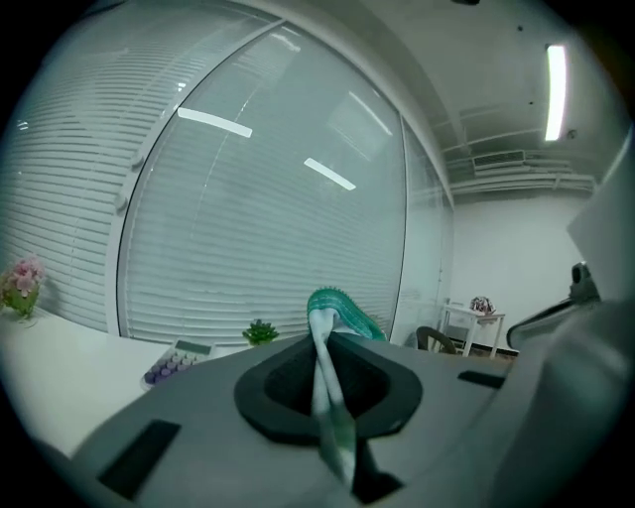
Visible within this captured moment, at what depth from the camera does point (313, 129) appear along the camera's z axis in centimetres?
43.9

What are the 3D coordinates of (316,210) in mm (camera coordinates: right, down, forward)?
(-12, -147, 466)

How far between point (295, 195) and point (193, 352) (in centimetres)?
45.2

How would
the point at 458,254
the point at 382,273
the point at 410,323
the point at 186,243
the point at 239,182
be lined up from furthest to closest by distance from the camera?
the point at 458,254
the point at 410,323
the point at 382,273
the point at 239,182
the point at 186,243

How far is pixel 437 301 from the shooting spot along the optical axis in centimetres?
143.6

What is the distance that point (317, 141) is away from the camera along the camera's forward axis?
0.454 metres

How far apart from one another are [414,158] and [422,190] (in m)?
0.274

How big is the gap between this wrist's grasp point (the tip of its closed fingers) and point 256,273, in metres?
0.306

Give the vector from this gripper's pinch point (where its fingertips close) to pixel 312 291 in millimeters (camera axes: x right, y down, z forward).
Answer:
(-32, 56, 358)

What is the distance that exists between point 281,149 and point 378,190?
0.493 meters

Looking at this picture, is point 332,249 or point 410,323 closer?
point 332,249

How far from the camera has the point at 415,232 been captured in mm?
912

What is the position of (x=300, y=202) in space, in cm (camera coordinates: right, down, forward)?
(-5.8, -16.1, 43.1)

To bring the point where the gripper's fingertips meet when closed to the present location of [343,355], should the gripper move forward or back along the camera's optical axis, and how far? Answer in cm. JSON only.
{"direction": "back", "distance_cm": 3.1}

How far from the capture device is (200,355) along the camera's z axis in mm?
207

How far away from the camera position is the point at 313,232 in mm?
463

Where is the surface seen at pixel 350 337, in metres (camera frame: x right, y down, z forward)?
(0.021, 0.054, 0.092)

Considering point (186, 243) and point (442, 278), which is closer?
point (186, 243)

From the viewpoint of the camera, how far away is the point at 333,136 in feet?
1.627

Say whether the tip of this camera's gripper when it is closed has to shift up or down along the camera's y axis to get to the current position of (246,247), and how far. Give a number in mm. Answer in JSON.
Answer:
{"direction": "up", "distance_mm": 76}

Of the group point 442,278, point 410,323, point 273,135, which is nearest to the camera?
point 273,135

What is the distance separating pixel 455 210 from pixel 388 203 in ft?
8.787

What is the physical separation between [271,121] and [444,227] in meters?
2.158

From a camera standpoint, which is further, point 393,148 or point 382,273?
point 393,148

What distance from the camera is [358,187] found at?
585 millimetres

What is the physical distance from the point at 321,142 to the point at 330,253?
0.407m

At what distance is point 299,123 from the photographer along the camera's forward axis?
40.5cm
